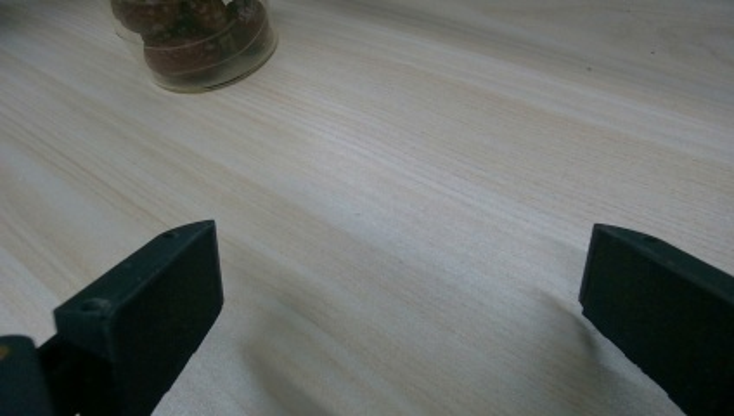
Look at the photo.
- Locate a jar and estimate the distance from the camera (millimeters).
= <194, 44>, 149 millimeters
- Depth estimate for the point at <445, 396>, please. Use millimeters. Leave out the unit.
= 92
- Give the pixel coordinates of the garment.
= Garment not visible.
